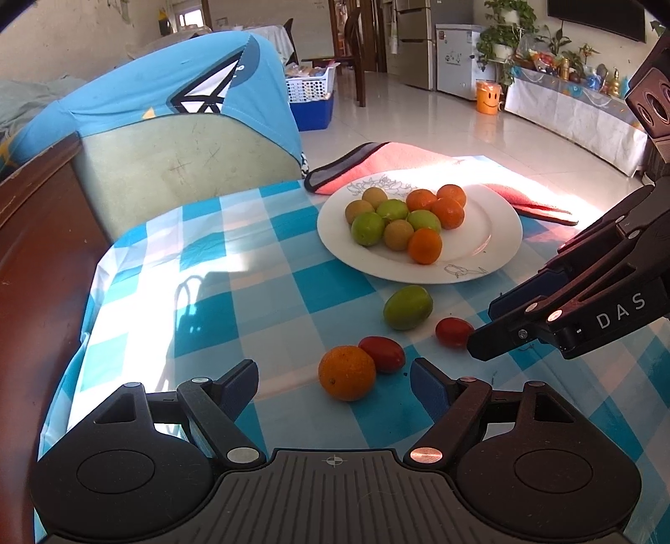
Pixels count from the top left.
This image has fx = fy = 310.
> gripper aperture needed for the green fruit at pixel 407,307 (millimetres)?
The green fruit at pixel 407,307: about 36 mm.
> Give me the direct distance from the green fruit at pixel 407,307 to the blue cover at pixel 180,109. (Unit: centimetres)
Around 35.7 cm, point to point.
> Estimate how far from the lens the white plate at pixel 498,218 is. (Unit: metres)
It's roughly 0.283 m from the lens.
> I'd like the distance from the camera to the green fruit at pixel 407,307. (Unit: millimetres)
Somewhere near 205 mm.
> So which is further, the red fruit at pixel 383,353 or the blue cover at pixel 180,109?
The blue cover sits farther back.
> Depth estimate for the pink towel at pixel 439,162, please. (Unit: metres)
About 0.369 m from the camera.
